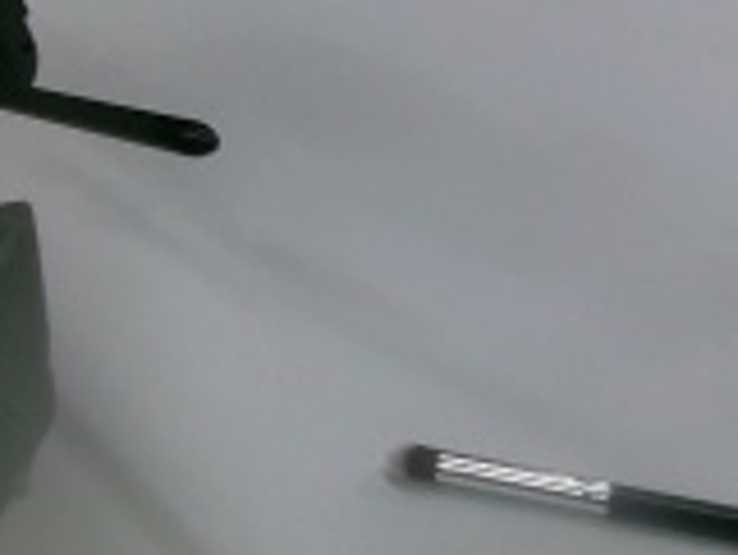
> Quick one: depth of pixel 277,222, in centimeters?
33.0 centimeters
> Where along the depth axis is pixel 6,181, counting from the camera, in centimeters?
35.9 centimeters
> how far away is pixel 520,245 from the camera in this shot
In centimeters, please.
31.1 centimeters
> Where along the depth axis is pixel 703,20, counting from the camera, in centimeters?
42.1 centimeters
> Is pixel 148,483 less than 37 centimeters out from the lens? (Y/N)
Y
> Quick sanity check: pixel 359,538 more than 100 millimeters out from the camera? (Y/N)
Y
